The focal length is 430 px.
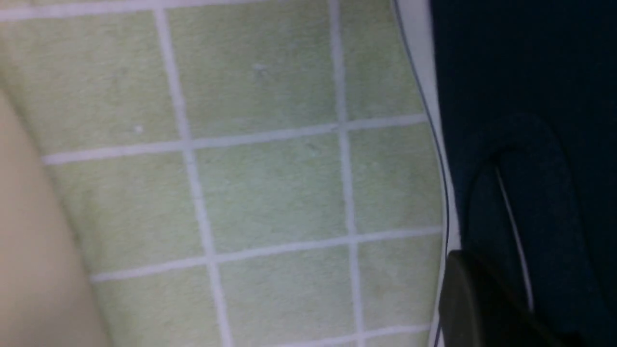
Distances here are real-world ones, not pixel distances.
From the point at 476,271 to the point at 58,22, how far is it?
0.413 feet

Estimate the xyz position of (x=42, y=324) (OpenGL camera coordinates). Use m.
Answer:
(-0.086, -0.046, -0.140)

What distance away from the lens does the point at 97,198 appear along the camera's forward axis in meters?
0.135

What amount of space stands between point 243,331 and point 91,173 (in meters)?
0.074

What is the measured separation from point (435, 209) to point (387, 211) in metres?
0.018

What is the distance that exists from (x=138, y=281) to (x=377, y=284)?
0.271 ft

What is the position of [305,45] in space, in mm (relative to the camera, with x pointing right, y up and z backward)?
(-1, 40, -129)

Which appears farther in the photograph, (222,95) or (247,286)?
(247,286)

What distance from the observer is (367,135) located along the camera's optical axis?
14.0 centimetres

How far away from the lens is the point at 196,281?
0.148m

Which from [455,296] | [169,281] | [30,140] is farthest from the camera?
[169,281]

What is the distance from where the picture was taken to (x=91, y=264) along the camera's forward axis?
141 millimetres

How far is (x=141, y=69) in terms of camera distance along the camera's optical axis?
0.125 meters

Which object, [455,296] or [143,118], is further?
[143,118]

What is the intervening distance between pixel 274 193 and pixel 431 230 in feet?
0.188

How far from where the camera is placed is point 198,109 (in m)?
0.130

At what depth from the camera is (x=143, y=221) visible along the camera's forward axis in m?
0.139

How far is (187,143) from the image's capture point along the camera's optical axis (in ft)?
0.437

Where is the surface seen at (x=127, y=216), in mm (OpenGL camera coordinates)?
(-58, -12, -138)

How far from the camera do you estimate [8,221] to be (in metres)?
0.129

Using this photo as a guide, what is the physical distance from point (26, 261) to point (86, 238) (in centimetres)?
1.8

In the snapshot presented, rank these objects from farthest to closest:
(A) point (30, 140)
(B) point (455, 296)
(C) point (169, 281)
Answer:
(C) point (169, 281)
(A) point (30, 140)
(B) point (455, 296)

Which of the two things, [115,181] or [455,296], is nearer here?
[455,296]
